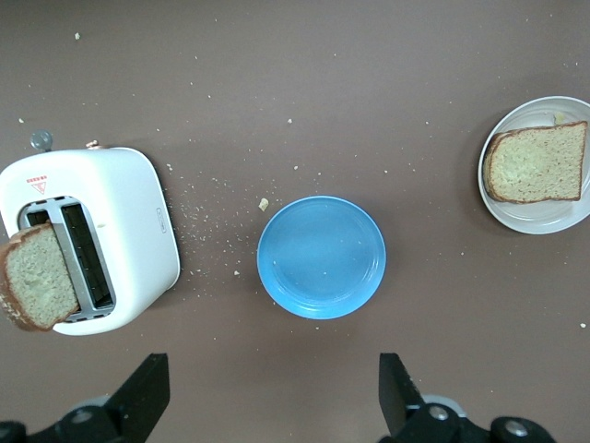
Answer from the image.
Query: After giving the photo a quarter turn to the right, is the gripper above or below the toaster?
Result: below
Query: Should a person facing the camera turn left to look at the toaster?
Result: no
